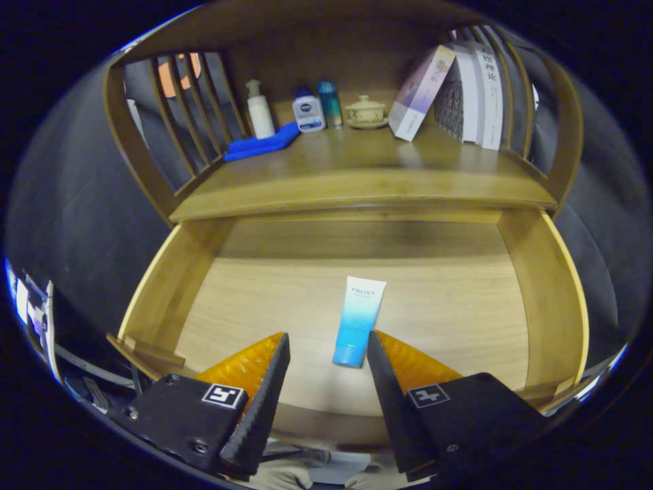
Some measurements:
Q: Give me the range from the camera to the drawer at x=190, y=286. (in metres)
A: Approximately 0.281 metres.
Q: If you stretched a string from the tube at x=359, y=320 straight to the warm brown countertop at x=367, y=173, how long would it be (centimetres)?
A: Estimated: 19.0 centimetres.
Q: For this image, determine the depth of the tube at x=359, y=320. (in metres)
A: Its depth is about 0.225 metres.
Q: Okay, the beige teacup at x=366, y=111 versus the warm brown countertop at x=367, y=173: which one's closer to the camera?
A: That would be the warm brown countertop.
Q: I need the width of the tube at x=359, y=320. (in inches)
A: Roughly 1.5 inches.
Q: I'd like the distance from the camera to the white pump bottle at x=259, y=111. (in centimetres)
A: 36.6 centimetres or so.
